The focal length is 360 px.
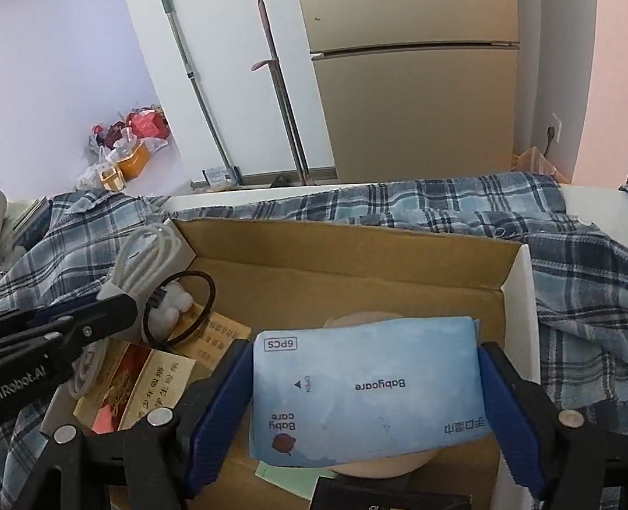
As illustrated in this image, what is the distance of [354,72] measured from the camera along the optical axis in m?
0.82

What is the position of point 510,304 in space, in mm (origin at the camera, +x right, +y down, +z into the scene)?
(107, 28, 174)

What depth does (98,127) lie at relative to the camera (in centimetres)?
245.0

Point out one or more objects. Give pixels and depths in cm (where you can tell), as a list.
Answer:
- cable (148,247)
- black hair ring (206,288)
- light blue tissue pack (363,404): 10.0 cm
- box (363,259): 21.8 cm

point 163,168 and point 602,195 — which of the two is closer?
point 602,195

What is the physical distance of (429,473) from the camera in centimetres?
13.7

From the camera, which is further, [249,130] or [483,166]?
[249,130]

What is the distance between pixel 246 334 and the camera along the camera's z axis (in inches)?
7.57

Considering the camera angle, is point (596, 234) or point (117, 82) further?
point (117, 82)

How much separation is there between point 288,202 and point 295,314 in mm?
125

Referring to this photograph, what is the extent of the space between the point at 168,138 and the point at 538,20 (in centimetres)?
269.3

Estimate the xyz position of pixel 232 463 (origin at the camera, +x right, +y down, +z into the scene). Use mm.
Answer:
(-46, 108, 161)

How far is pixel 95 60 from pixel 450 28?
9.687 ft

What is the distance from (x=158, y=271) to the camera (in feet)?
0.71

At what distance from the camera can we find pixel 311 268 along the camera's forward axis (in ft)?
0.78

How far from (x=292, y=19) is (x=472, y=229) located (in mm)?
1315

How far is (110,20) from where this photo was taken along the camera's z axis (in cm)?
228.2

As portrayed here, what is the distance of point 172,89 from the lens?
1498mm
